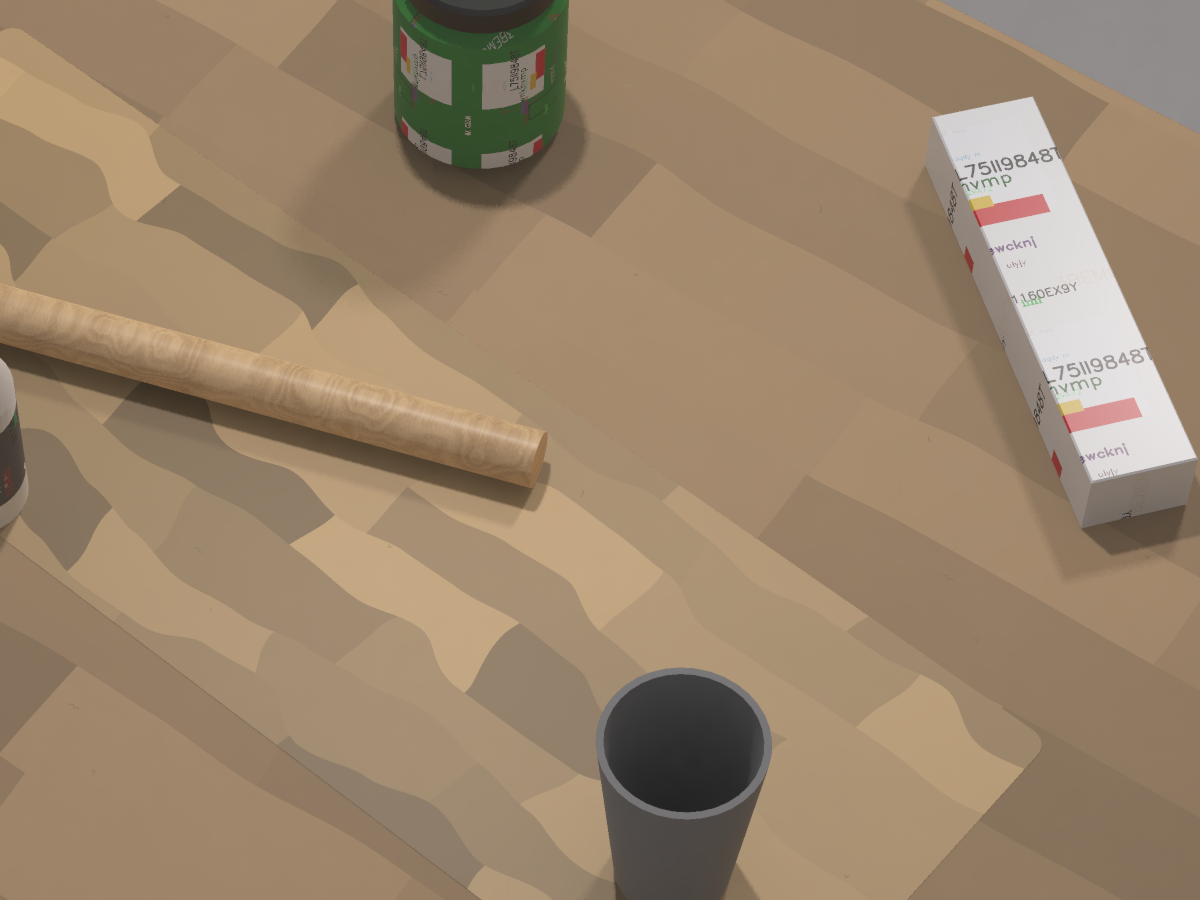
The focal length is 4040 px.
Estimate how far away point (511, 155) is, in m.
1.81
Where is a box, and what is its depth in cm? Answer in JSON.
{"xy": [1060, 313], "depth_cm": 173.8}
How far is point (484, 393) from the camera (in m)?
1.75
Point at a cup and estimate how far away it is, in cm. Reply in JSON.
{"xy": [680, 768], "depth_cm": 159.9}
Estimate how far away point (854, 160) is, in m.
1.83
